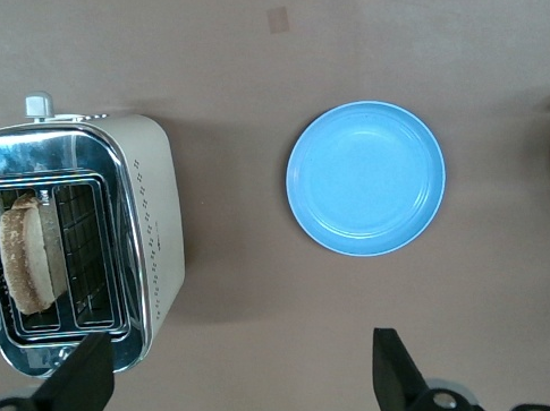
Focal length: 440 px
(1) If a hand at the photo's centre retreats from the blue plate located at (366, 173), does it go left or right?
[1] right
[2] left
Solution: [2] left
(2) The blue plate located at (366, 173) gets reached by a sideways scan starting at the image centre if the scan goes which way, left or right?
[1] left
[2] right
Solution: [2] right
(3) Does moving the toaster to the image centre require decreasing its x-coordinate?
[1] no
[2] yes
Solution: [1] no
